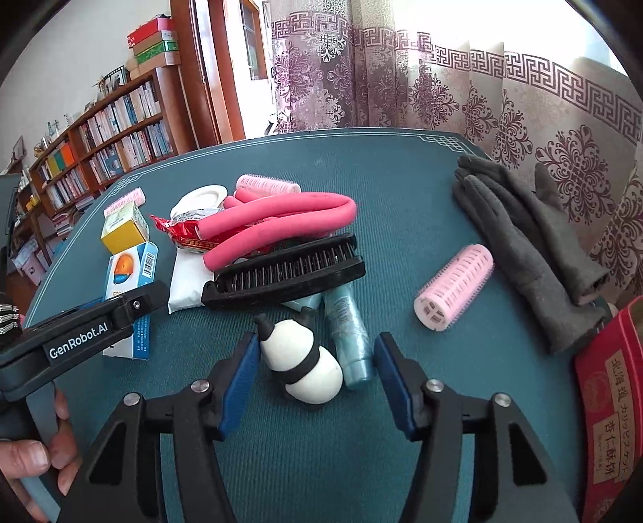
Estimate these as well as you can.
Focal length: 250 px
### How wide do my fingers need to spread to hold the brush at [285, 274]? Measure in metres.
0.033

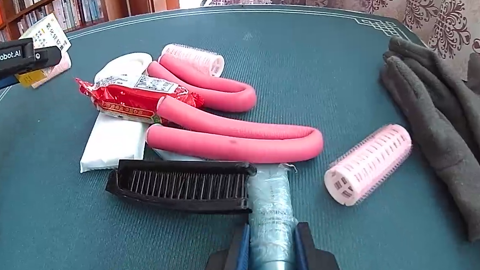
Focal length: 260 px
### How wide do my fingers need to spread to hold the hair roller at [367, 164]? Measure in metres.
0.030

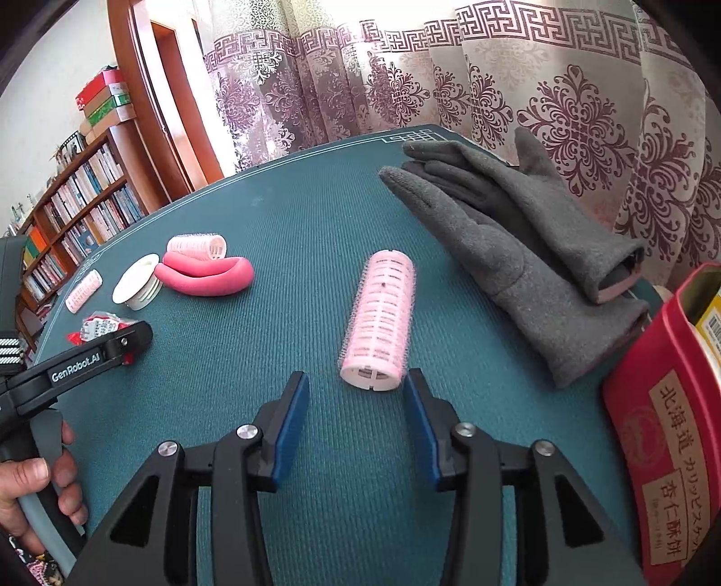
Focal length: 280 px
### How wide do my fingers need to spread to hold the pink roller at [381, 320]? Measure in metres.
0.028

